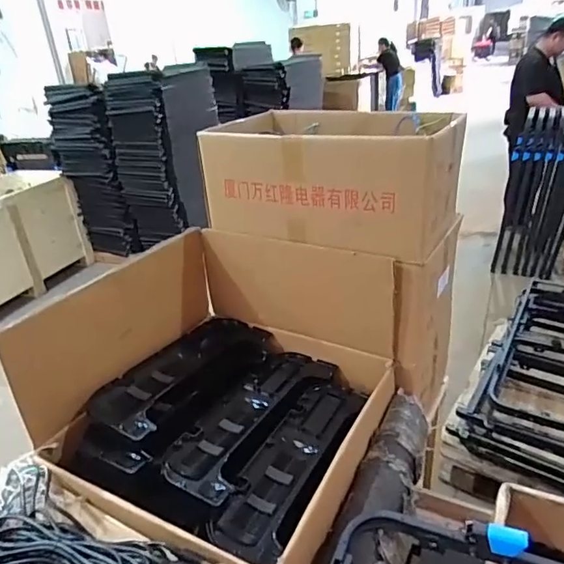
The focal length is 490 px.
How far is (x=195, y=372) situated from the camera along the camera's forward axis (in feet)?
3.688

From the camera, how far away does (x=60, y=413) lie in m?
0.966

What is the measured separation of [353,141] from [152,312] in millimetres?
586

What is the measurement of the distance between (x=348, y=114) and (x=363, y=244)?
0.458 meters

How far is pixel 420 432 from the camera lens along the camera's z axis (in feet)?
3.392

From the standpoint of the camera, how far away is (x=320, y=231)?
1.080 m

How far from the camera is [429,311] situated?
111.0 centimetres

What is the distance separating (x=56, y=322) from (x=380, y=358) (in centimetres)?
69.4

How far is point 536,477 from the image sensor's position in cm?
175.4

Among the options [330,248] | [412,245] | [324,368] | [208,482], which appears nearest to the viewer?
[208,482]

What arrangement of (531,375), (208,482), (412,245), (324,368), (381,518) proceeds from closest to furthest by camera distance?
(381,518), (208,482), (412,245), (324,368), (531,375)

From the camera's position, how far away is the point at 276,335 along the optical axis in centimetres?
128.3

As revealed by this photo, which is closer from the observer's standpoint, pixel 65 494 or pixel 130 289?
pixel 65 494

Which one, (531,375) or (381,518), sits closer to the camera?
(381,518)

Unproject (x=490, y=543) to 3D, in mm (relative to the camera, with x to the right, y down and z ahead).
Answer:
(309, 388, 721)

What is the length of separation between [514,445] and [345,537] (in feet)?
4.081

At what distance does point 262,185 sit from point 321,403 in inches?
20.41

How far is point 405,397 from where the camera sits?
1107mm

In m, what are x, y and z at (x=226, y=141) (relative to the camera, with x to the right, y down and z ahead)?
(-0.124, -0.318, 1.094)

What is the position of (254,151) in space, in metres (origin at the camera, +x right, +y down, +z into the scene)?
(-0.060, -0.288, 1.069)

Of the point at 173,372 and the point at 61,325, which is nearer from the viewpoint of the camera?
the point at 61,325

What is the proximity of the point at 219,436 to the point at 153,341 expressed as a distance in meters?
0.290

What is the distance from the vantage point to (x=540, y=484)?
1741 millimetres
